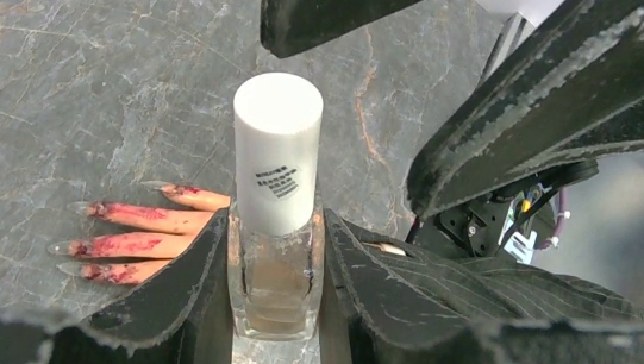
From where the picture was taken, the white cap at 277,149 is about 86mm away.
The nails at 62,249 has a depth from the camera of 354mm.
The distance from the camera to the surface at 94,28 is 430mm.
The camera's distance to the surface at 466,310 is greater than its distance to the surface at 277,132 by 371mm.
